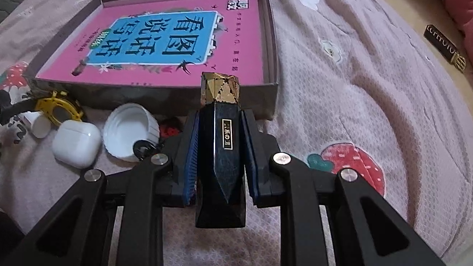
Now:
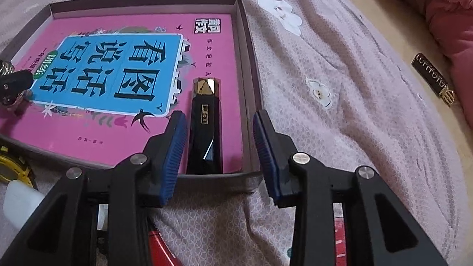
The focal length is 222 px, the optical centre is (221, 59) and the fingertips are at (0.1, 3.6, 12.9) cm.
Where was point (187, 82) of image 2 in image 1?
[221, 41]
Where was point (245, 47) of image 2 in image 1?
[267, 14]
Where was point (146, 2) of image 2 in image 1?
out of view
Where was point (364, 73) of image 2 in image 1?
[371, 36]
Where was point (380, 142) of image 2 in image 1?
[387, 91]
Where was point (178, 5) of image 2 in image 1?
out of view
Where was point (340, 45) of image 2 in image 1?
[350, 15]
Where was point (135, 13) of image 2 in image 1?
out of view
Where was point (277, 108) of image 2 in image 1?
[292, 56]
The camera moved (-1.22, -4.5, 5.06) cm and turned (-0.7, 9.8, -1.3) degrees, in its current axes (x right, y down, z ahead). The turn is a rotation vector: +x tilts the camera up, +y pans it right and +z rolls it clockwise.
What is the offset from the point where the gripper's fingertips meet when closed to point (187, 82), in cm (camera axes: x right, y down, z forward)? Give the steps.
In image 1: (221, 41)
Lens distortion: small
Corrected for the turn = (221, 41) rotated by (0.7, -9.8, 1.3) degrees = (183, 38)
Disparity in y = 38 − 82 = -44 px
Pixels from centre = 38 − 59 = -21 px
Depth = (focal length × move down − pixels from centre × move ahead) ÷ disparity = (222 × (-4.5) − (-21) × 5.06) ÷ (-44) = (-999 − (-106.26)) ÷ (-44) = -892.74 ÷ (-44) = 20.3 cm
Right of the camera = (x − centre x) × depth ÷ focal length = (187 − 221) × 20.3 ÷ 222 = -3.1 cm
Down from the camera = (y − centre y) × depth ÷ focal length = (82 − 59) × 20.3 ÷ 222 = 2.1 cm
From the fingertips = (right, down, depth) − fingertips = (-3.1, 2.1, 20.3) − (0.1, 3.6, 12.9) = (-3.2, -1.5, 7.4) cm
Would the fingertips close on that exact spot? no
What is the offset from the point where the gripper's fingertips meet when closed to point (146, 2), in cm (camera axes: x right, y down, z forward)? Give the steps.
In image 1: out of view, so can't triangulate
Depth ≈ 28.2 cm
Right of the camera ≈ -10.2 cm
Down from the camera ≈ -7.7 cm
From the fingertips = (right, down, depth) − fingertips = (-10.2, -7.7, 28.2) − (0.1, 3.6, 12.9) = (-10.3, -11.3, 15.3) cm
Would the fingertips close on that exact spot? no
